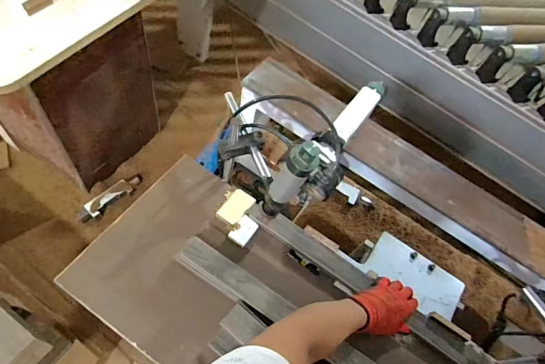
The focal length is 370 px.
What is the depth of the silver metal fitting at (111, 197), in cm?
158.4
